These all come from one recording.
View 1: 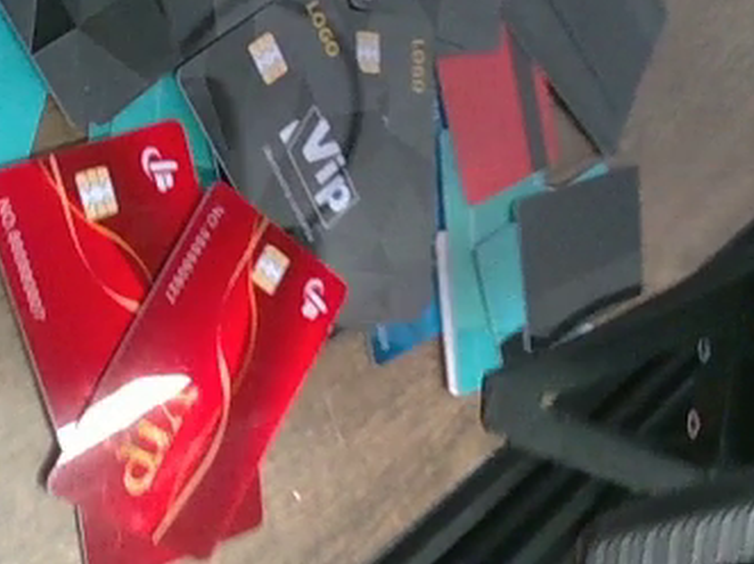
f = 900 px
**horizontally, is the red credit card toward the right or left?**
left

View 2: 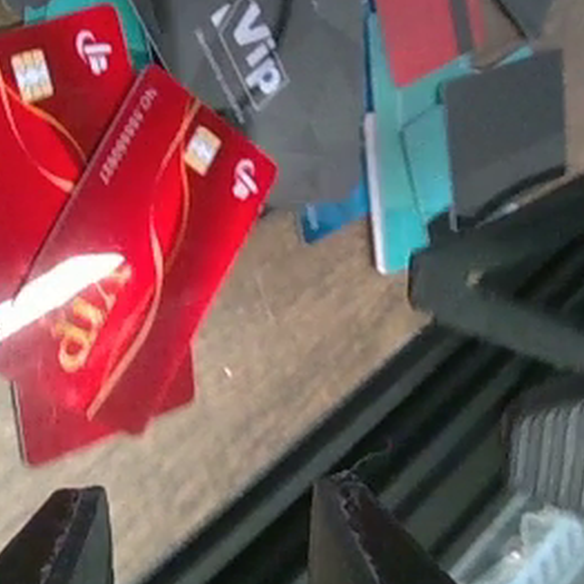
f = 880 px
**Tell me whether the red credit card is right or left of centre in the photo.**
left

